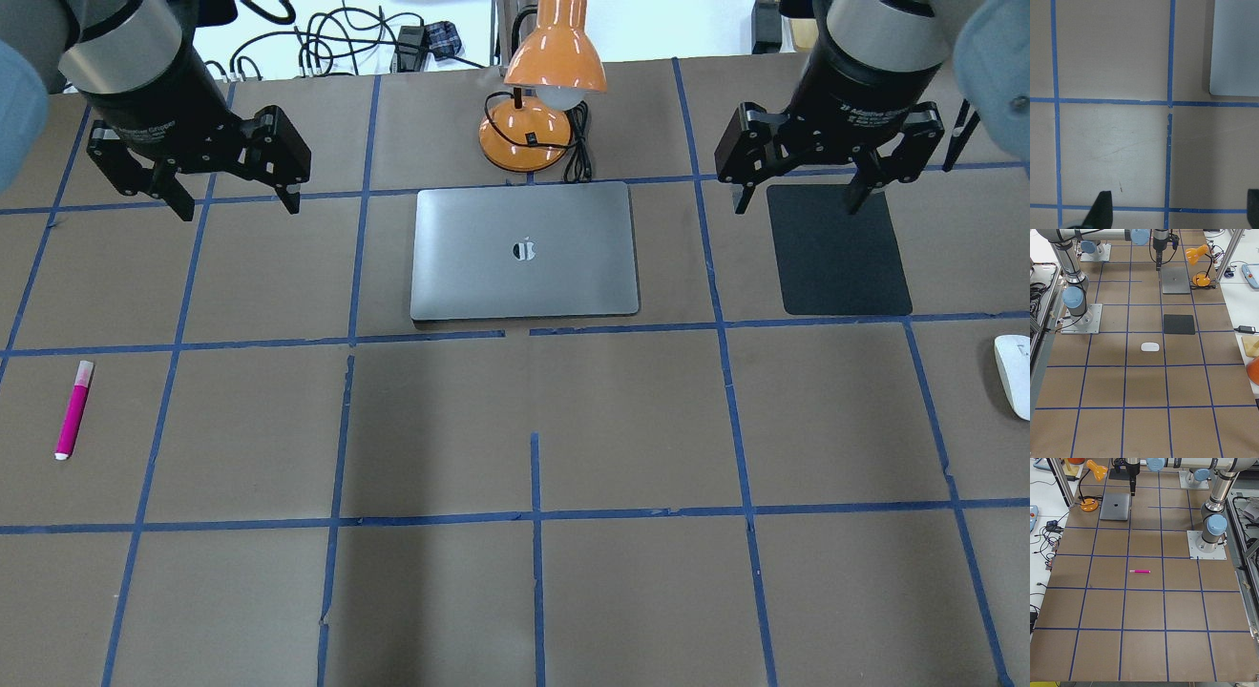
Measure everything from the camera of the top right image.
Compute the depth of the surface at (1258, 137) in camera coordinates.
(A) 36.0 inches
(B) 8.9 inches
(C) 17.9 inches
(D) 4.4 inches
C
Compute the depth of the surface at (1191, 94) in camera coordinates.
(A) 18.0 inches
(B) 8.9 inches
A
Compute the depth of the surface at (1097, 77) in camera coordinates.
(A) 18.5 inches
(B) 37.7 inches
A
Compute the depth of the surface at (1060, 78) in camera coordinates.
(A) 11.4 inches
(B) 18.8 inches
B
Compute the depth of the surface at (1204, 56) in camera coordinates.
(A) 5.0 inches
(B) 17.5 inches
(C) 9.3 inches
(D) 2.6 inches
B
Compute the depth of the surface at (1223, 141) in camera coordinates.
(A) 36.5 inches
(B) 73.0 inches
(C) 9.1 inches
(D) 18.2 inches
D
